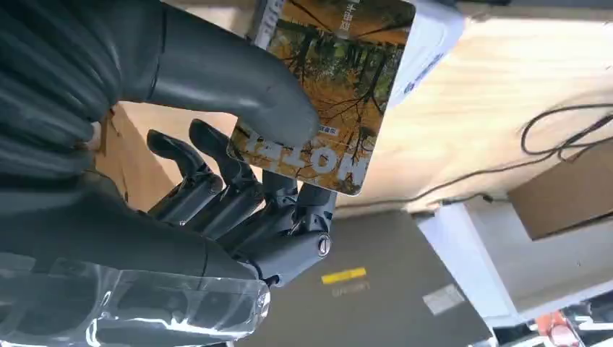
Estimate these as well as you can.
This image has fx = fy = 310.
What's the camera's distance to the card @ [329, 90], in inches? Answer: 4.9 inches
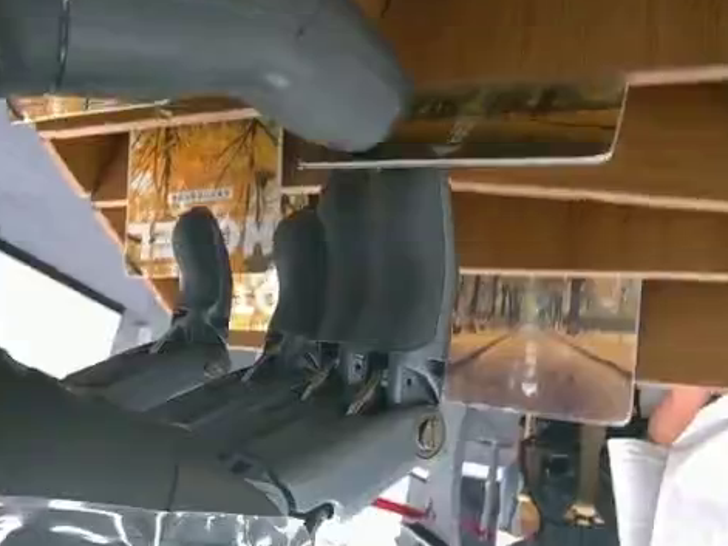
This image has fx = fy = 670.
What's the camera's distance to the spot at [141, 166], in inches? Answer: 7.9 inches
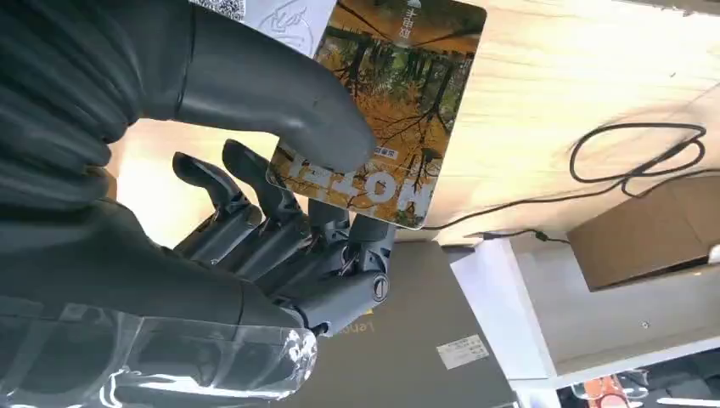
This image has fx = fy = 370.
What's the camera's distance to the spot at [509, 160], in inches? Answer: 15.4 inches
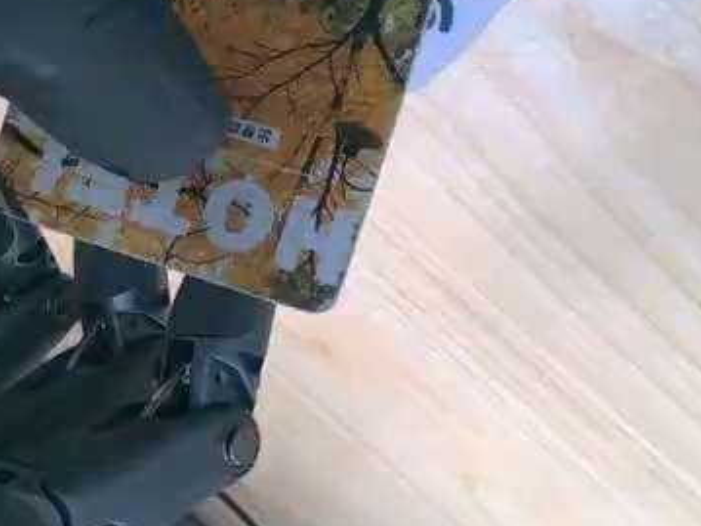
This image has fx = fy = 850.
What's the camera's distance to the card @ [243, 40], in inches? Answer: 4.7 inches
